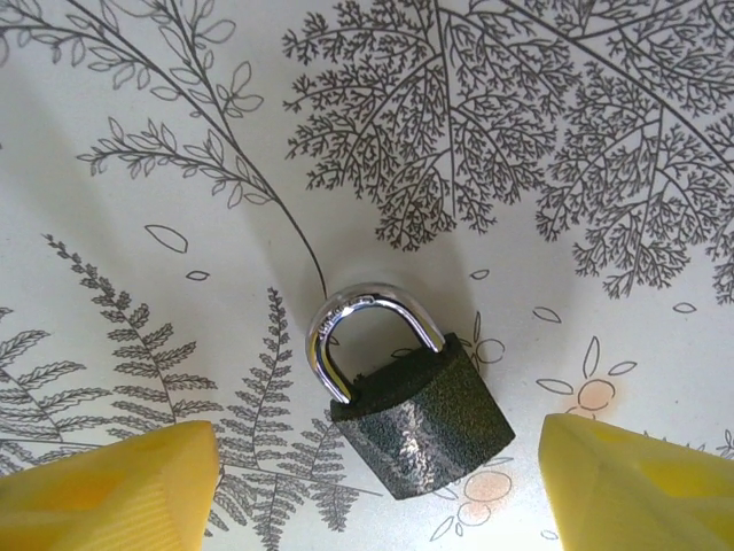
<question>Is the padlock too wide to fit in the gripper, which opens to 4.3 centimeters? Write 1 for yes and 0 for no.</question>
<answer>0</answer>
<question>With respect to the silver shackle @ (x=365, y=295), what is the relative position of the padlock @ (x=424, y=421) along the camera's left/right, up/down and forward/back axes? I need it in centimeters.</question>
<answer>1.2 right / 2.6 down / 0.0 back</answer>
